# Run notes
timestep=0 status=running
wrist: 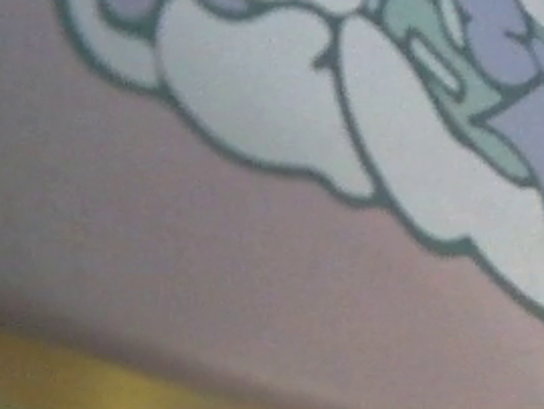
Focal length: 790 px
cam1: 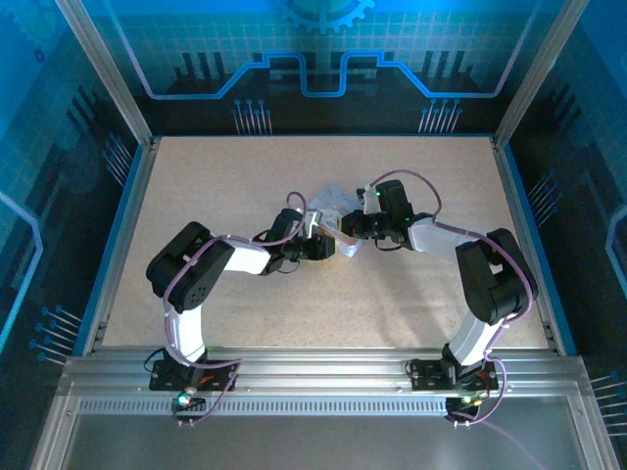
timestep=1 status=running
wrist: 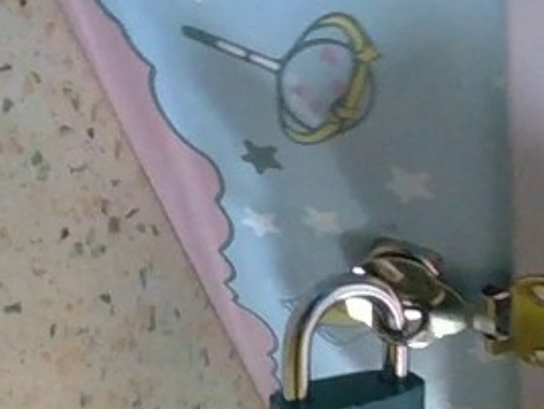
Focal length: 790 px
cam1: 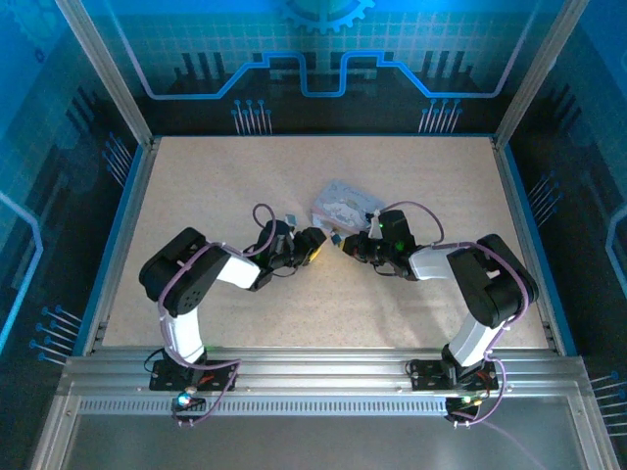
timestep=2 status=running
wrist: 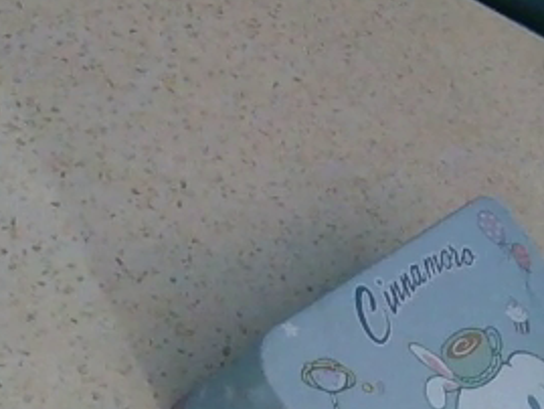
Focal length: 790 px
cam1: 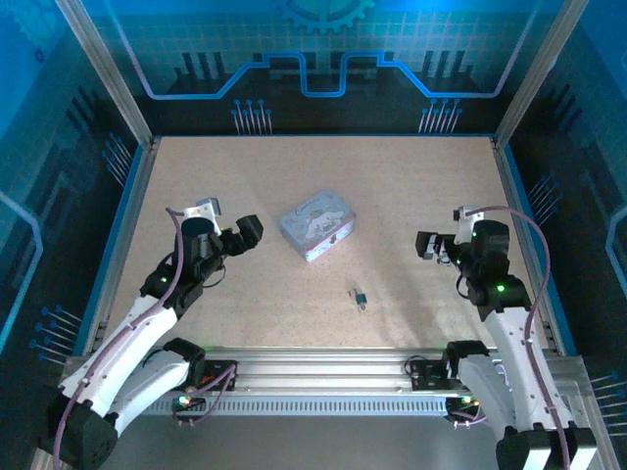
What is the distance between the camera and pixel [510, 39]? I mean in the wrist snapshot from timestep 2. 0.630 meters
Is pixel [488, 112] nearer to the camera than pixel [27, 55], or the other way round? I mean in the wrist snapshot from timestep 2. pixel [27, 55]
